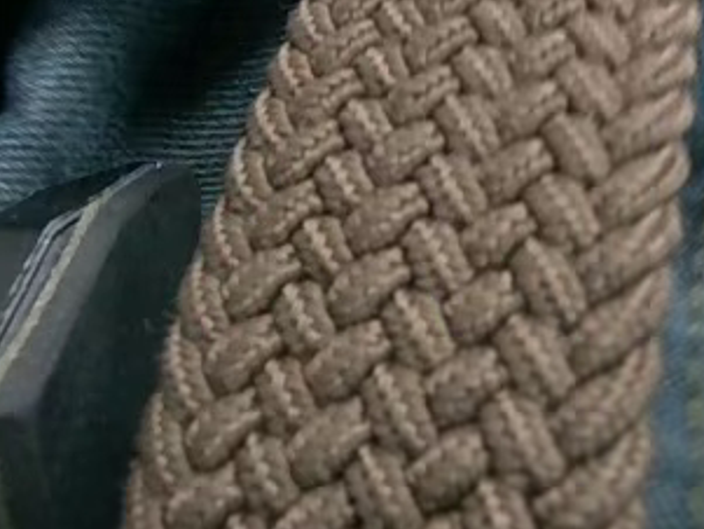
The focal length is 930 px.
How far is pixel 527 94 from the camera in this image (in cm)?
6.3

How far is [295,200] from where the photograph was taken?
0.064 meters

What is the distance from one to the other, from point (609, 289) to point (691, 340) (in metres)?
0.043

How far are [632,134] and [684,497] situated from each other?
45mm

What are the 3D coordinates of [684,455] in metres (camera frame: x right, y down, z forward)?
(0.033, 0.019, 0.092)

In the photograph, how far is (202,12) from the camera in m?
0.096

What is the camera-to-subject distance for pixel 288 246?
0.063 m

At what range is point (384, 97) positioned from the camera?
66 mm

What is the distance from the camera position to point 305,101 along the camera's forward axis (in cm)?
6.7

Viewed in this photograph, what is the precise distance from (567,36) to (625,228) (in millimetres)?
15

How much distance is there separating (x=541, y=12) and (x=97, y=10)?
0.150 feet

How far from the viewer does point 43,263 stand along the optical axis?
70mm

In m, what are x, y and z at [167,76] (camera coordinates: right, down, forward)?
(-0.019, -0.020, 0.096)

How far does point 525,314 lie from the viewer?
0.058 meters

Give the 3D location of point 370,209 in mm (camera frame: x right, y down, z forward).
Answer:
(1, -4, 62)

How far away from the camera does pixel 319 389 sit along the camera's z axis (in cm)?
5.8

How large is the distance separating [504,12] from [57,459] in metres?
0.044

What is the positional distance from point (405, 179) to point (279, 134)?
0.010 m
